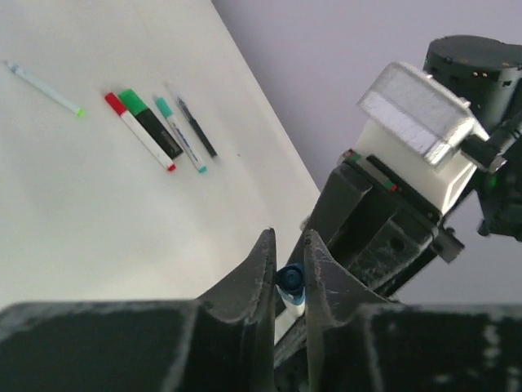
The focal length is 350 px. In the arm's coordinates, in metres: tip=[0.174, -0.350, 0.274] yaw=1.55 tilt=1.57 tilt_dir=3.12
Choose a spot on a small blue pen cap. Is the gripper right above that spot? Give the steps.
Small blue pen cap: at (160, 101)
Going straight down, the gripper lands at: (64, 358)
Error right in the picture: about -0.009 m (measured in the arm's xy plane; from this camera angle, the point appears right of the landing spot)
Error up in the picture: about 0.337 m
Picture right, in the arm's axes = (cos(yaw), sin(yaw)) = (cos(1.55), sin(1.55)) = (0.021, 1.000)
Picture up, in the arm's axes = (-sin(yaw), cos(yaw)) = (-1.000, 0.021)
Move = error right * picture right + error up * picture up = -0.009 * (0.021, 1.000) + 0.337 * (-1.000, 0.021) = (-0.337, -0.002) m
Target = tip + move = (0.174, -0.350) + (-0.337, -0.002) = (-0.163, -0.352) m
Length of the move = sqrt((-0.337)^2 + (-0.002)^2) = 0.337 m
Lined up (within 0.02 m)? 0.337 >= 0.02, so no
